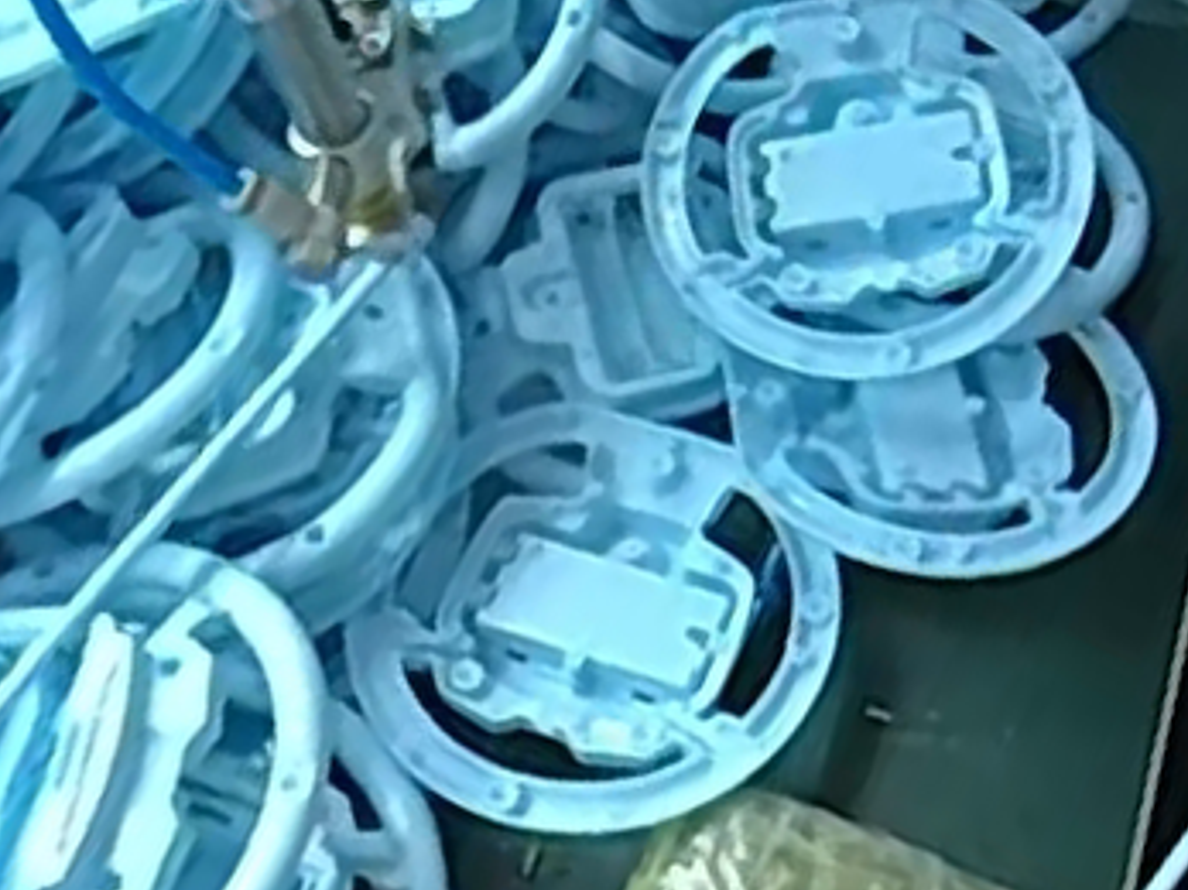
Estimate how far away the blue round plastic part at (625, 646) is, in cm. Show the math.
Edge pixels: (346, 631), (841, 631)
Real span ≈ 11.1 cm
Span in pixels = 841 - 346 = 495 px
Focal length ≈ 1970 px
Depth = focal length · real span / span in pixels = 1970 · 11.1 / 495 = 44.2 cm
